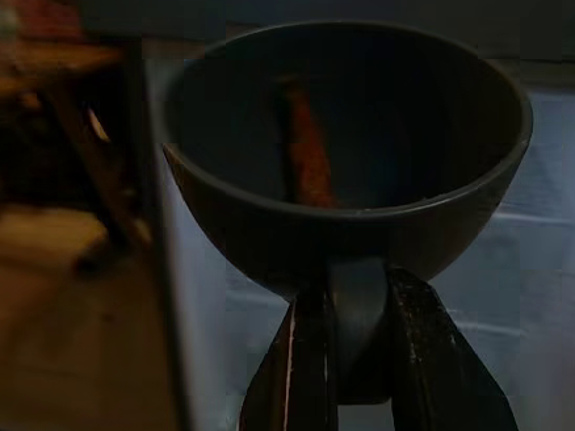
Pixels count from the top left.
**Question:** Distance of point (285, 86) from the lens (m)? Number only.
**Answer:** 0.167

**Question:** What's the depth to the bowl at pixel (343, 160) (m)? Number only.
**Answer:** 0.180

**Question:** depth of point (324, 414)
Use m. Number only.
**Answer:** 0.070

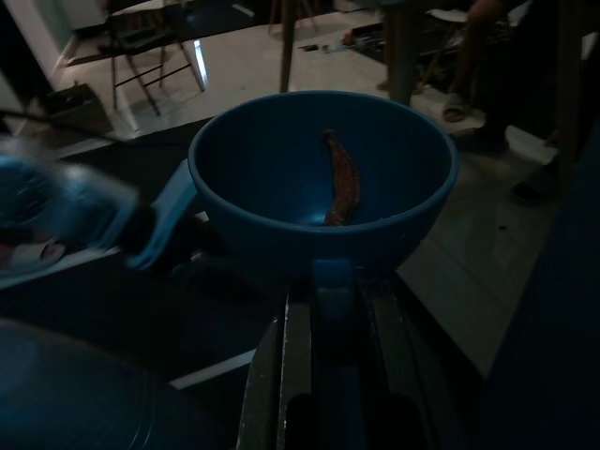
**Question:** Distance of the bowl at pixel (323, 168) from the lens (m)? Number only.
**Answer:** 0.185

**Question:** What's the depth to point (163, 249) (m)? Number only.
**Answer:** 0.355

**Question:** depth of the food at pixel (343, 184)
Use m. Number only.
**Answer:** 0.167

